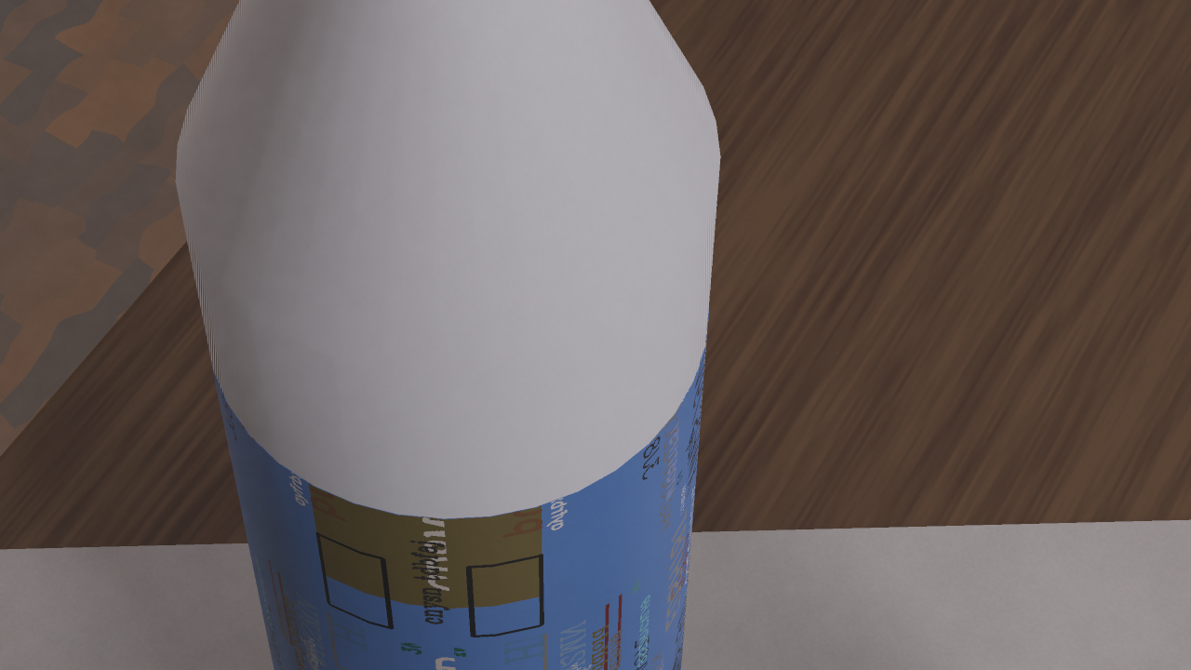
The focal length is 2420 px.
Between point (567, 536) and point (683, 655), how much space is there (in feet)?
0.498

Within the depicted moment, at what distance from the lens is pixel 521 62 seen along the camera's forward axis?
0.975ft

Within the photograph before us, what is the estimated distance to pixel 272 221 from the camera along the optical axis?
0.313m

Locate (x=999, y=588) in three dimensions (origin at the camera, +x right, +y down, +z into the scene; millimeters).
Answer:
(86, 54, 512)

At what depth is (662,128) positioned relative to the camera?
12.60 inches

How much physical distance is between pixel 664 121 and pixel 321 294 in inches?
2.00

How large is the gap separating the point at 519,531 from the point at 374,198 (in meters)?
0.067

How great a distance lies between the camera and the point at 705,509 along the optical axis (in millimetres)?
524

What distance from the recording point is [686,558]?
40.9 cm

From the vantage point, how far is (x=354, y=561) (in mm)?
361

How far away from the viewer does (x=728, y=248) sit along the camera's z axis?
56.6 cm

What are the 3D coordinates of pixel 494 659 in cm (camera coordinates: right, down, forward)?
(-1.6, 5.1, 37.9)

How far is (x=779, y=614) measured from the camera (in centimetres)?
50.8

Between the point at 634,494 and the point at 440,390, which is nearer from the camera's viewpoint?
the point at 440,390

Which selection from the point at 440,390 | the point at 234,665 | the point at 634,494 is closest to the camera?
the point at 440,390

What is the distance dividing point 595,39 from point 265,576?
129 mm

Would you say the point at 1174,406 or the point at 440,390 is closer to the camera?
the point at 440,390

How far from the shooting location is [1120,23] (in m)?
0.610

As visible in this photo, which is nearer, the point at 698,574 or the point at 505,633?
the point at 505,633

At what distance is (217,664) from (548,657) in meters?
0.137

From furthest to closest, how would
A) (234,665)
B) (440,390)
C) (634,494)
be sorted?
1. (234,665)
2. (634,494)
3. (440,390)

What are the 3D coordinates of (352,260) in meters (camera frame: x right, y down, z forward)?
(-0.031, -0.010, 0.310)

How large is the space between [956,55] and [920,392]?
4.08 inches
